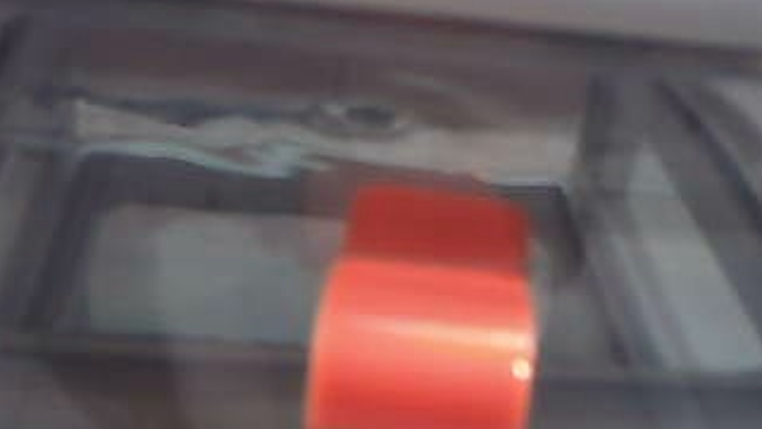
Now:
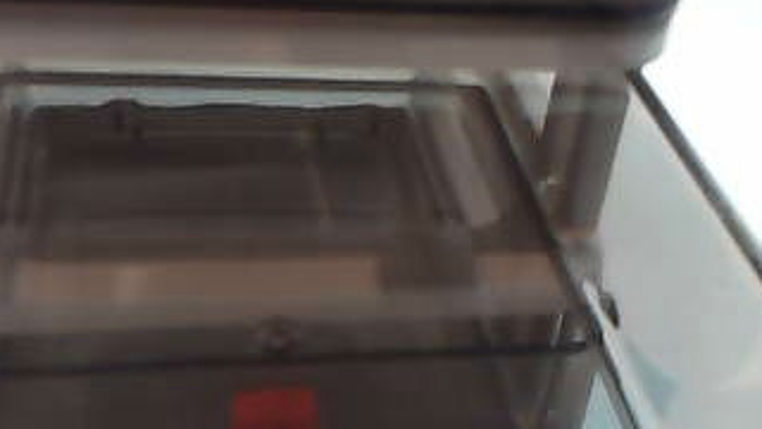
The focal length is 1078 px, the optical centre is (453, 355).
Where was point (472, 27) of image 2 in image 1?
out of view
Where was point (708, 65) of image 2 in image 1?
out of view
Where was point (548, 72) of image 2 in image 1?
out of view
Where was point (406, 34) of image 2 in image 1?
out of view
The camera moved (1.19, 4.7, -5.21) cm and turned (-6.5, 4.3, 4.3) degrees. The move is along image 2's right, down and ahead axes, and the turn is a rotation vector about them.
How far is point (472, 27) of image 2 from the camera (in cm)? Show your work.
Match in image 1: out of view, so can't triangulate
Depth by eye ≈ 15.8 cm
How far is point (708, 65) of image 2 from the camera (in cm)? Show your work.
Match in image 1: out of view, so can't triangulate
Depth by eye ≈ 42.5 cm
